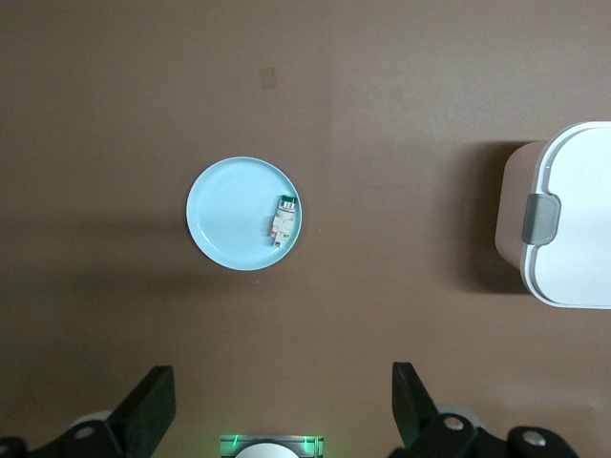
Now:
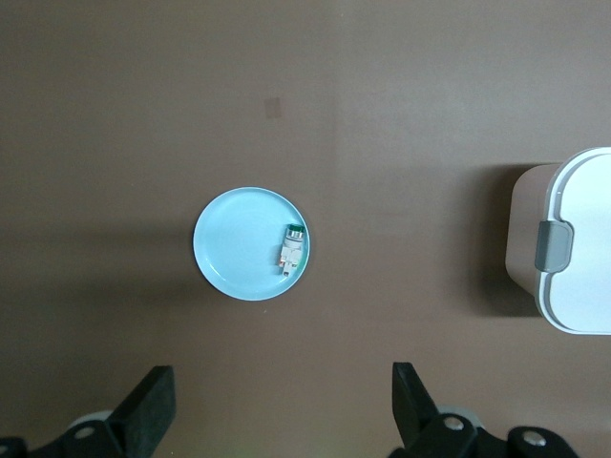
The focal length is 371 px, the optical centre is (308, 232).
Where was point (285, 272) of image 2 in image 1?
[277, 242]
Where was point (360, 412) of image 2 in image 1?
[348, 383]
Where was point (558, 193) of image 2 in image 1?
[547, 167]
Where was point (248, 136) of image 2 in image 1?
[243, 106]
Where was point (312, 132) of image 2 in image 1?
[307, 103]
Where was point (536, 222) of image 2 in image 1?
[524, 196]
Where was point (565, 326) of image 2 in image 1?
[549, 299]
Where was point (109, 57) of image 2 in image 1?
[103, 21]
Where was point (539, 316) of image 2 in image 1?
[525, 290]
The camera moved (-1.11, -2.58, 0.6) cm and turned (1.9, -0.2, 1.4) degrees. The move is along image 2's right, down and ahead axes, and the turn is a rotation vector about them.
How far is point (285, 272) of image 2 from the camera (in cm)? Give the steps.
Match in image 1: (277, 242)
Lens distortion: small
With the camera's turn undone = (277, 242) rotated by (-1.9, 0.2, -1.4) degrees = (279, 255)
Parallax in y = 255 - 272 = -17 px
Pixels from centre = 255 - 232 = 23 px
Depth = (focal length · move down - pixels from centre · move ahead) / parallax = (371 · (-2.58) - 23 · 0.6) / (-17) = (-957.18 - 13.8) / (-17) = -970.98 / (-17) = 57.1 cm
